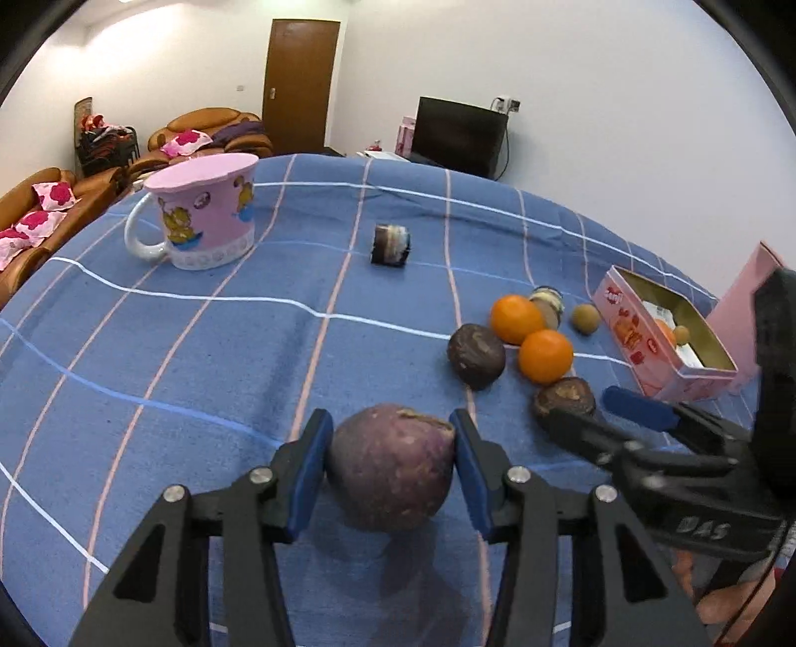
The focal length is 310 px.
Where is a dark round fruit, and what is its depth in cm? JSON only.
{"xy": [476, 353], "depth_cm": 16.6}
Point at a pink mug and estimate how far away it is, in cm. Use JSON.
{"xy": [203, 196], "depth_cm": 17.6}
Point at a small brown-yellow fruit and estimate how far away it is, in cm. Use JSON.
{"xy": [584, 320], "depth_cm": 22.9}
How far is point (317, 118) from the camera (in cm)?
325.8
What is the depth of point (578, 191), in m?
1.062
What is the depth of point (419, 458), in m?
0.091
